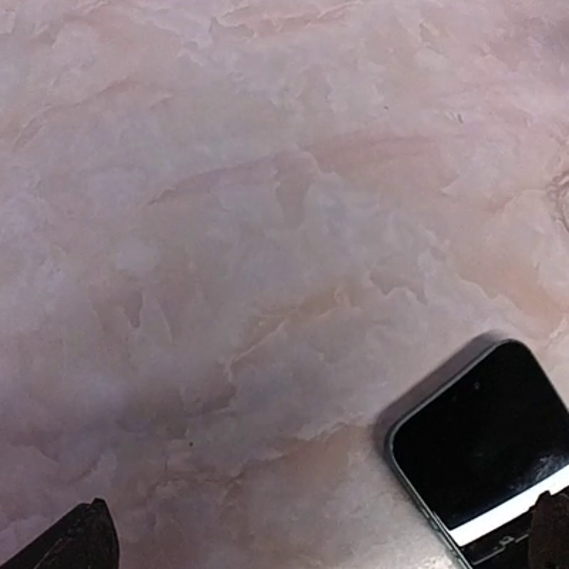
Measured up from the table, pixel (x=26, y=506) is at 0.0 centimeters.
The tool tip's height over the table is 7.6 centimeters.
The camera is 18.0 centimeters above the table.
